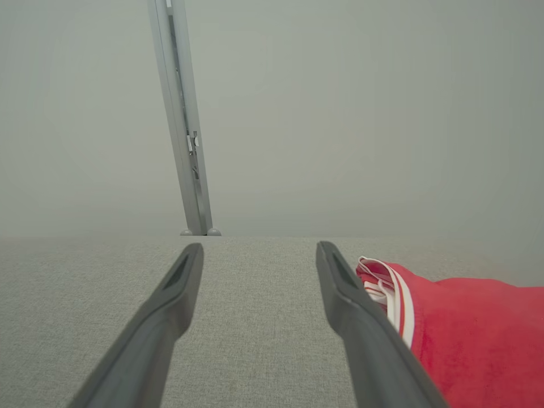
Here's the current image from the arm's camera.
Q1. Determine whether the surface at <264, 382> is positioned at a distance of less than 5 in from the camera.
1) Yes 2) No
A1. 2) No

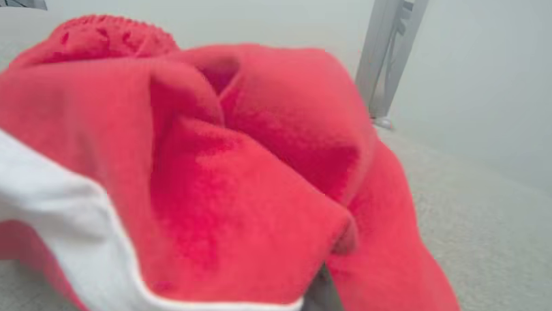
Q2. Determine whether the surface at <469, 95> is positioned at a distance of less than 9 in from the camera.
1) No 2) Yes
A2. 1) No

